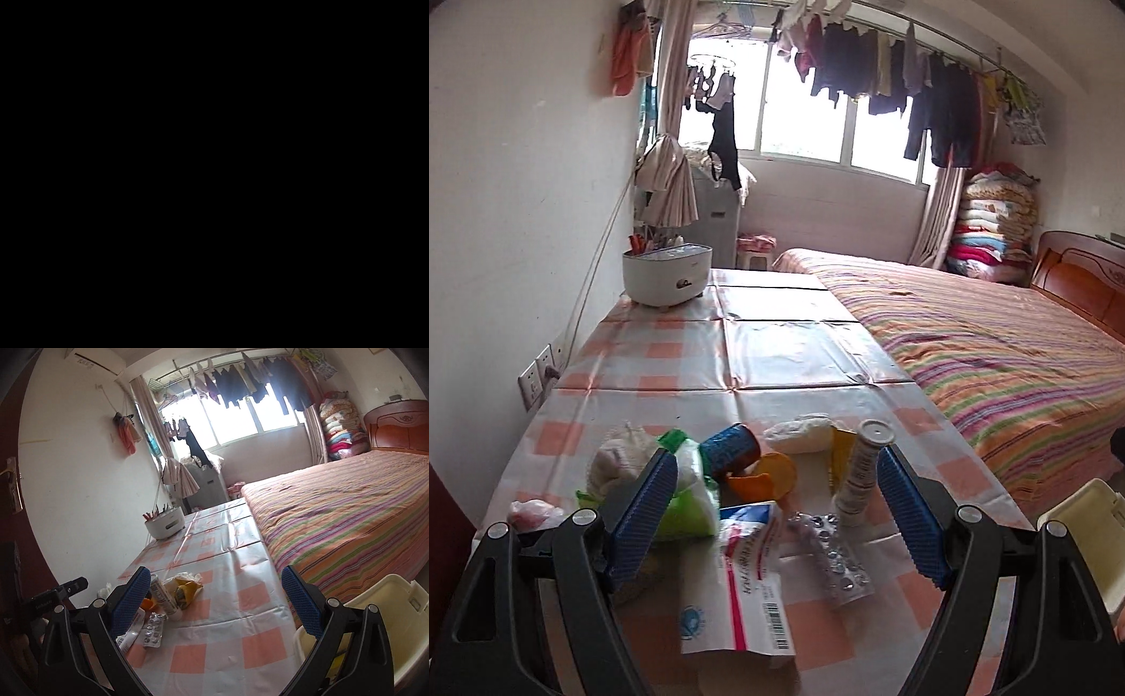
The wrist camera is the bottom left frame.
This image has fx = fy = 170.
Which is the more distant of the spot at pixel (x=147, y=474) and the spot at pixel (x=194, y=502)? spot at pixel (x=194, y=502)
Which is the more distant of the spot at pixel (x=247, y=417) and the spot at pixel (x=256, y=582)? spot at pixel (x=247, y=417)
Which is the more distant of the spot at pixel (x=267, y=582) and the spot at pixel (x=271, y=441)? spot at pixel (x=271, y=441)
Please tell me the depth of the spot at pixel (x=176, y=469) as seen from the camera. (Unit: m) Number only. 1.76
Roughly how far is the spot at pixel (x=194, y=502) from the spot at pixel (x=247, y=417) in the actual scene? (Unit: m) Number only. 1.76
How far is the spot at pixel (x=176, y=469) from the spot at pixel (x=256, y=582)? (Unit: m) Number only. 1.70
